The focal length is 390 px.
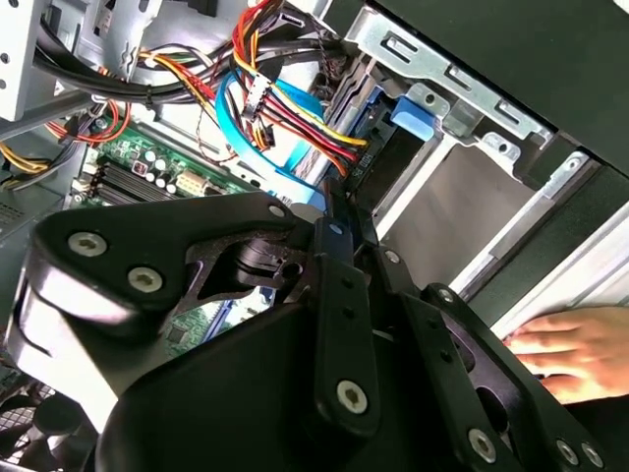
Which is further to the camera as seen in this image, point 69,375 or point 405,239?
point 405,239

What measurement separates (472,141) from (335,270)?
9.3 cm

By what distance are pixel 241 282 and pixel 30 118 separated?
0.190 m

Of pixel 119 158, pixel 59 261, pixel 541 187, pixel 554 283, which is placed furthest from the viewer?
pixel 554 283

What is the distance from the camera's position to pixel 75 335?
2.60 inches

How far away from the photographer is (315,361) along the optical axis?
69 mm

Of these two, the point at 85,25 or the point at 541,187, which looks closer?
the point at 541,187

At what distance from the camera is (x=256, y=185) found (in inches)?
12.74

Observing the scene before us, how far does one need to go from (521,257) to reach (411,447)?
0.116 m

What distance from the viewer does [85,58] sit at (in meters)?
0.232

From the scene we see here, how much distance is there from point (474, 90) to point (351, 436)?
0.119 m

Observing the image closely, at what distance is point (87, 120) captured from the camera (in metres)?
0.282

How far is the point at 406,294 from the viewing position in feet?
0.341

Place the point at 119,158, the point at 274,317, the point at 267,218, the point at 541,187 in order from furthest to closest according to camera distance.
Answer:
the point at 119,158
the point at 541,187
the point at 267,218
the point at 274,317

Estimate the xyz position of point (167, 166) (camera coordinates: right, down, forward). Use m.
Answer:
(-0.116, -0.054, 0.309)

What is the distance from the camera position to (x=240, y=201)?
0.107 meters

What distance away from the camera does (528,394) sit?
0.090m

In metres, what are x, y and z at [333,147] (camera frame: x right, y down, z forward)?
(0.008, -0.034, 0.156)

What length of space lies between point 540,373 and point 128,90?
0.422m

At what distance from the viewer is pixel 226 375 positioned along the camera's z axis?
6.7cm

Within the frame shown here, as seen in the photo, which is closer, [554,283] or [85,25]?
[85,25]

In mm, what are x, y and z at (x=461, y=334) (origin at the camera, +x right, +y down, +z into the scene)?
(41, 28, 108)

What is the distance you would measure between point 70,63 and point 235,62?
116mm
